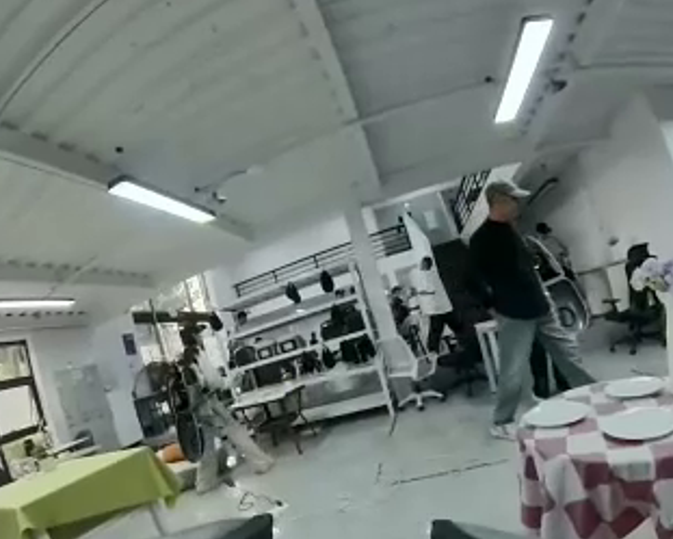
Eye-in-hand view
Operator: what depth is the person at (522, 308) at
A. 1.9 m
B. 4.7 m
C. 3.0 m
D. 1.2 m
Robot: A
Operator: distance camera the surface at (485, 288)
A. 2.0 m
B. 4.0 m
Robot: A
Operator: Could you check if the table at (643, 470) is closer to the camera than 0.2 m?
A. Yes
B. No
Robot: B
Operator: From the camera, how far is the plate at (643, 427)?
A. 0.4 m
B. 1.7 m
C. 0.2 m
D. 0.8 m
Robot: A
